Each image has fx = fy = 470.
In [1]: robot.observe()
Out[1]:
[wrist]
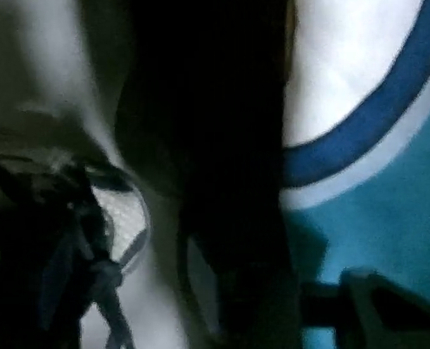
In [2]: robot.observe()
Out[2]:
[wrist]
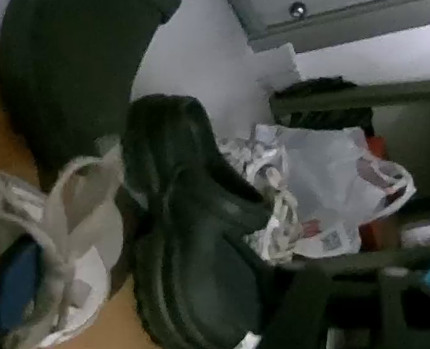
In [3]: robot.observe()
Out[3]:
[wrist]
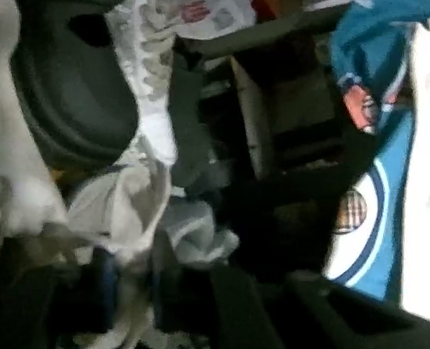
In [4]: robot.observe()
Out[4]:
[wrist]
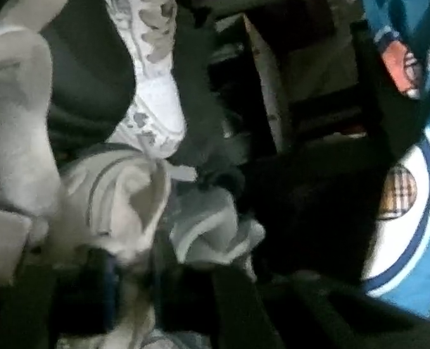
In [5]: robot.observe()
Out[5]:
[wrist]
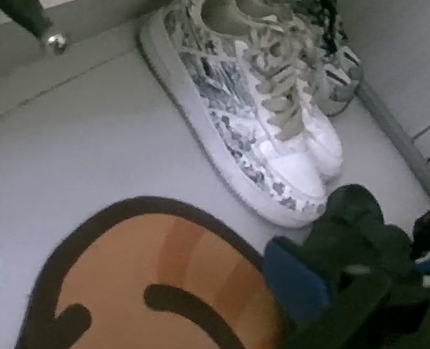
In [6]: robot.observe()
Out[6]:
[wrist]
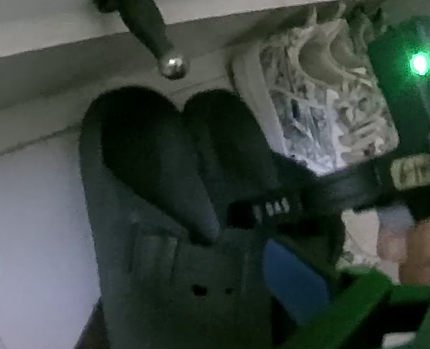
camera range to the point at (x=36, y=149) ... 31.9 centimeters
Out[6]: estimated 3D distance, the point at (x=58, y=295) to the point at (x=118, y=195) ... 7.9 centimeters
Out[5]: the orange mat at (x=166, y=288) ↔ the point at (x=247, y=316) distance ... 8.8 centimeters
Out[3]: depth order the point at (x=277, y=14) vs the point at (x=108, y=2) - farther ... The point at (x=277, y=14)
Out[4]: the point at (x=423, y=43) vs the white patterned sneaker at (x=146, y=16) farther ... The point at (x=423, y=43)
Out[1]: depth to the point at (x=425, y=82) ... 10.8 centimeters
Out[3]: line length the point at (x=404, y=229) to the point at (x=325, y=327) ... 42.5 centimeters
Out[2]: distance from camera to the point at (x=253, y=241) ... 49.2 centimeters
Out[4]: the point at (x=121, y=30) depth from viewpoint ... 33.7 centimeters
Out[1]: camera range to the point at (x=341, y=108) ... 11.0 centimeters
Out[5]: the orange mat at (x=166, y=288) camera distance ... 36.8 centimeters
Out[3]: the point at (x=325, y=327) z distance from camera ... 7.7 centimeters
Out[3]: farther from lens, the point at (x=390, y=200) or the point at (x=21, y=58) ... The point at (x=390, y=200)
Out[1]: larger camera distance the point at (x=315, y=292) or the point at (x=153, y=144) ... The point at (x=153, y=144)
